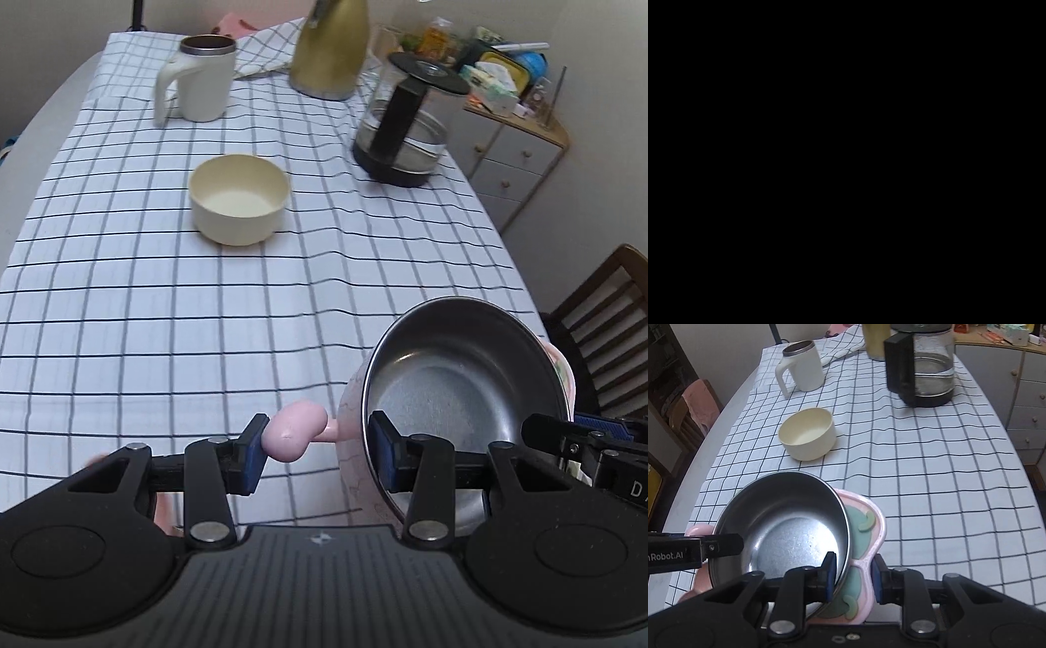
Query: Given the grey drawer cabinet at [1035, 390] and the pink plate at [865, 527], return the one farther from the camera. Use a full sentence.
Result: In this photo, of the grey drawer cabinet at [1035, 390] and the pink plate at [865, 527], the more distant one is the grey drawer cabinet.
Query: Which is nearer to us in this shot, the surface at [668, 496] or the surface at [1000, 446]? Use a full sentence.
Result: The surface at [668, 496] and the surface at [1000, 446] differ in depth, and the closer of them is the surface at [1000, 446].
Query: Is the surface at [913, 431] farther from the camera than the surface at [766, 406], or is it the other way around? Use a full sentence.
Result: From the camera's viewpoint, the farther of the surface at [913, 431] and the surface at [766, 406] is the surface at [766, 406].
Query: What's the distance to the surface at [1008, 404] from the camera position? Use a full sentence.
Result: Seen from the camera, the surface at [1008, 404] lies at a depth of 0.810 m.
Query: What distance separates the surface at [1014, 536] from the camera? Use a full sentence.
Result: The distance from the camera to the surface at [1014, 536] is 0.283 m.
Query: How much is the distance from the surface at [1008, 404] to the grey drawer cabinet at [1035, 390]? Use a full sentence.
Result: Taking depth into account, the surface at [1008, 404] and the grey drawer cabinet at [1035, 390] are 0.156 m apart.
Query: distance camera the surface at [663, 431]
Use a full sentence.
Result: The scene depth at the surface at [663, 431] is 1.763 m.
